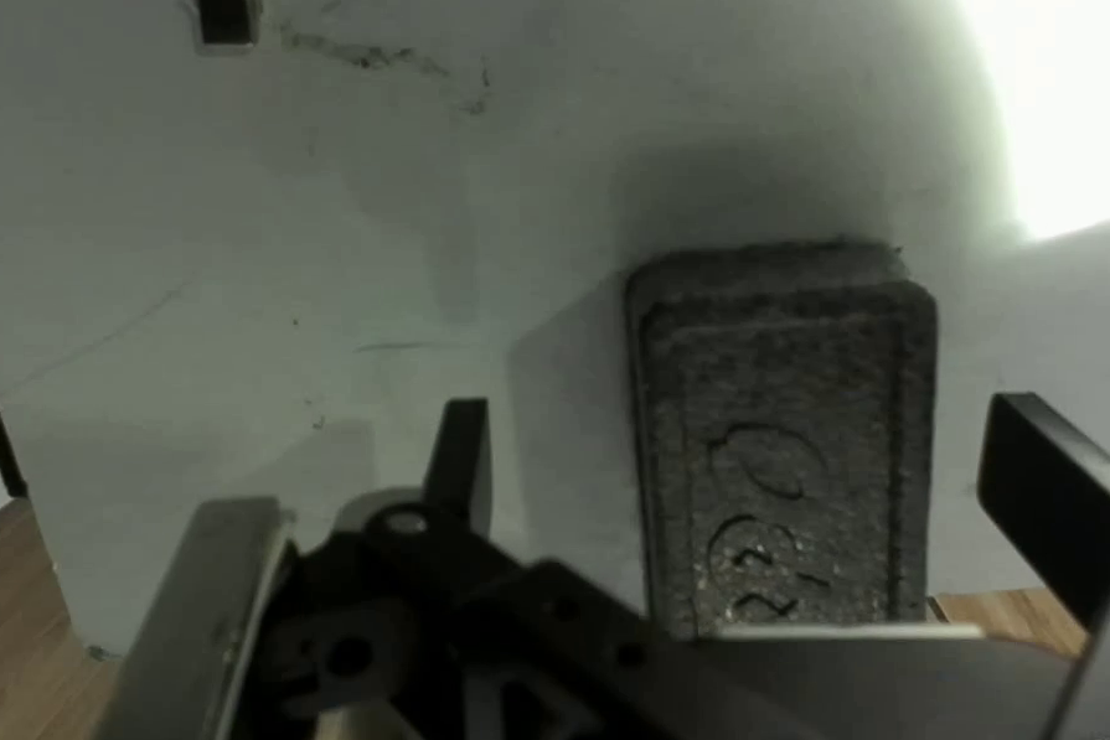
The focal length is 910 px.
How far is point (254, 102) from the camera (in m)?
0.17
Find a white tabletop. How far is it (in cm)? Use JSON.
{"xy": [407, 236], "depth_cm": 18.1}
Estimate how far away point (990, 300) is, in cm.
17.8
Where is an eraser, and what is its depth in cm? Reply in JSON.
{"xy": [798, 383], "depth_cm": 15.2}
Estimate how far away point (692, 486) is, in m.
0.16
